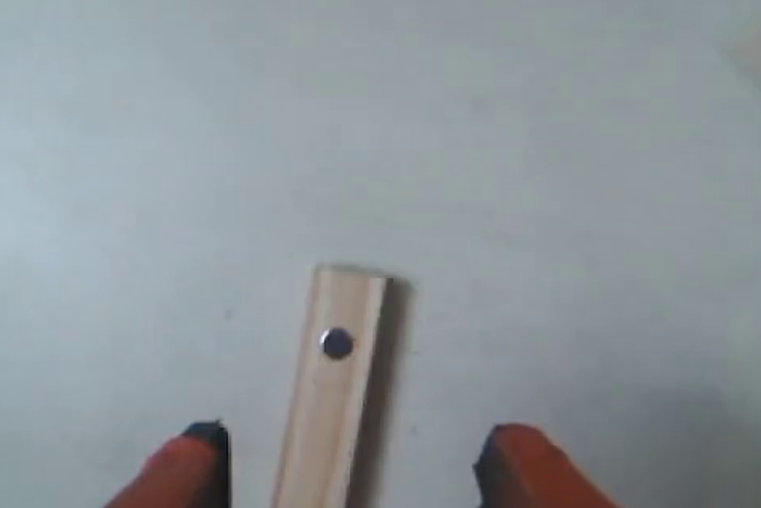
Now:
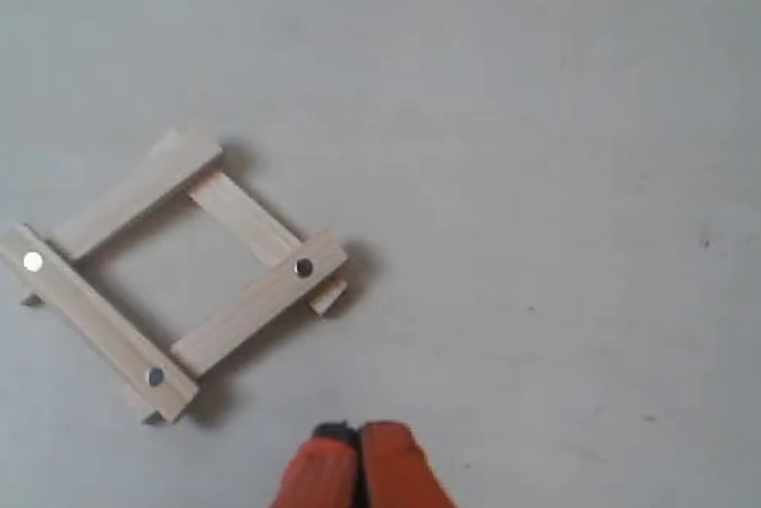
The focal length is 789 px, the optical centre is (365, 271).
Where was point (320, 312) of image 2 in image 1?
out of view
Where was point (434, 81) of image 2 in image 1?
out of view
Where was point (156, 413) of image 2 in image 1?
out of view
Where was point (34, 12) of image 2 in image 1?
out of view
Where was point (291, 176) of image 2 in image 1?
out of view
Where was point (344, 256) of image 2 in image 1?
out of view
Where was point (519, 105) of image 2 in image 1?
out of view
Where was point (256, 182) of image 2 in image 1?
out of view
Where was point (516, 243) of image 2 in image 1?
out of view
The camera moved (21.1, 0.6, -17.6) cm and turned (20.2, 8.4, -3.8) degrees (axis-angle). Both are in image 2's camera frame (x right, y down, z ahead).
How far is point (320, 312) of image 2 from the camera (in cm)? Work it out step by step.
Same point in image 1: out of view, so can't triangulate
Estimated depth ≈ 33.9 cm
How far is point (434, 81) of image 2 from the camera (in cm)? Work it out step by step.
Same point in image 1: out of view, so can't triangulate
Estimated depth ≈ 36.9 cm
